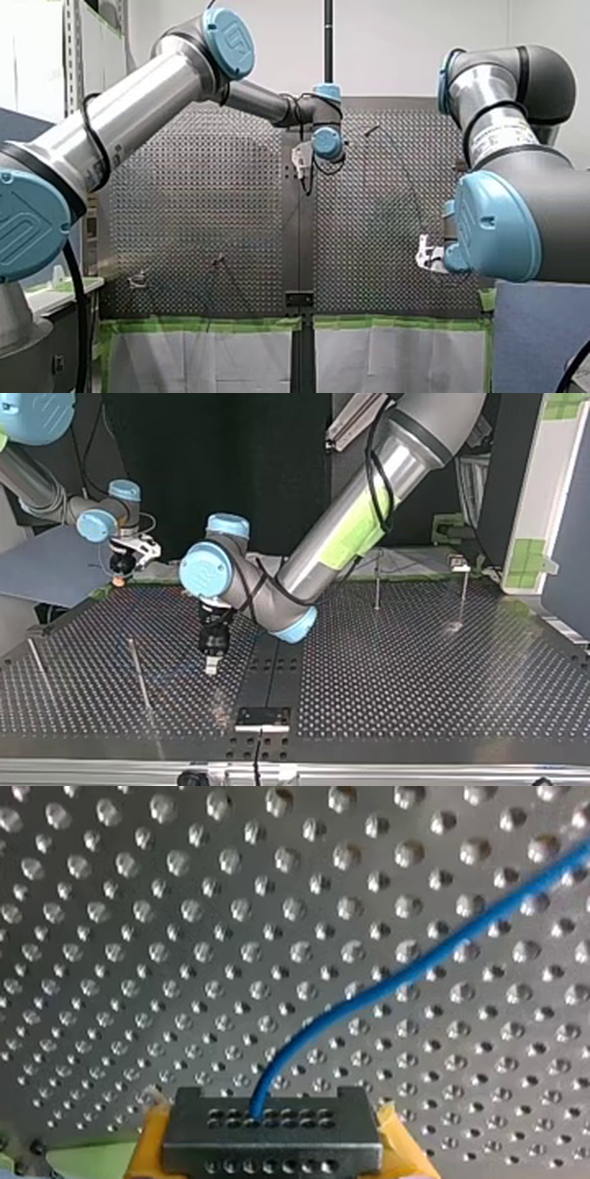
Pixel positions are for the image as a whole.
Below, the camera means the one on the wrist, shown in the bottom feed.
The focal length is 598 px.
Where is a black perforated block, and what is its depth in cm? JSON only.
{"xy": [274, 1132], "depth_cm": 11.8}
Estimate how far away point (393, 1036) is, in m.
0.260
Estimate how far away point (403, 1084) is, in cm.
28.3
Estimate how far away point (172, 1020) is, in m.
0.284
